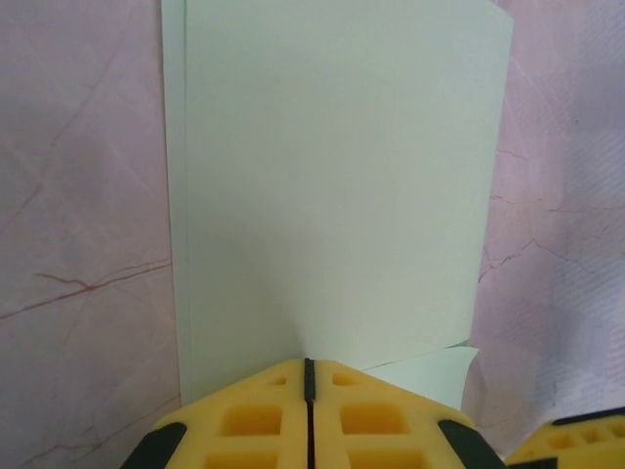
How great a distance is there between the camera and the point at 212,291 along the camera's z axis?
0.077 meters

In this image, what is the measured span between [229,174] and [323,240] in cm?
2.9

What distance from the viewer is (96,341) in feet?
0.215

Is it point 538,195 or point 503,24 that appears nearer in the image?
point 503,24

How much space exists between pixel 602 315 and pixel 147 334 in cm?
28.2

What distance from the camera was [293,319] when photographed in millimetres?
91

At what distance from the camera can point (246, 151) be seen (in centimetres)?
7.8

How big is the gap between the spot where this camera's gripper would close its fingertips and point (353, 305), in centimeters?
2.3

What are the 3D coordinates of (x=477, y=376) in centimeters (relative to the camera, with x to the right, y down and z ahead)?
(6.8, 5.6, 15.2)

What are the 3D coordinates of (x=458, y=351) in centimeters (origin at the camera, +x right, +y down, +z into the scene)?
(5.6, 4.2, 14.0)

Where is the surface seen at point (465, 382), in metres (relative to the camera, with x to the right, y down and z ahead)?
(0.061, 0.056, 0.146)

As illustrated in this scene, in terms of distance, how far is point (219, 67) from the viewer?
0.072 meters

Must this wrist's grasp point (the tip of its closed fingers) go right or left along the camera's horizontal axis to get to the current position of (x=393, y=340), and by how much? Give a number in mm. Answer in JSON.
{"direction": "right", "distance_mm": 25}

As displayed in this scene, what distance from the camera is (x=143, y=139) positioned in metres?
0.066

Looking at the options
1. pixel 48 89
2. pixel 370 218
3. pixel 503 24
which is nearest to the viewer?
pixel 48 89

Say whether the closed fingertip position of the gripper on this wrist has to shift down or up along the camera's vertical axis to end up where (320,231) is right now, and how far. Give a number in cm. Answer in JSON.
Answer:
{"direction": "up", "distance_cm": 3.6}

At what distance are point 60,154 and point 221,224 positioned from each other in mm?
29

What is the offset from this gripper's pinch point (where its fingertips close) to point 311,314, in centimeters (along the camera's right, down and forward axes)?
(0.0, -1.6, 0.1)

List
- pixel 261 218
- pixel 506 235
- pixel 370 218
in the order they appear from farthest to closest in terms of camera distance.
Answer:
pixel 506 235 → pixel 370 218 → pixel 261 218

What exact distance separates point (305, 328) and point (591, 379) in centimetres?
25.4

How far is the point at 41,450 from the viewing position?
0.206 feet

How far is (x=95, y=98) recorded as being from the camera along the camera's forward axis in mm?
60

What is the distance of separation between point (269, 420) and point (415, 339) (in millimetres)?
66

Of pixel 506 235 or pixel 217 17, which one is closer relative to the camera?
pixel 217 17

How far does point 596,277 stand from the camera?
22.5 centimetres

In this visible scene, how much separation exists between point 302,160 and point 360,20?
37mm

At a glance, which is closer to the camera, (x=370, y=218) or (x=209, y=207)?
(x=209, y=207)
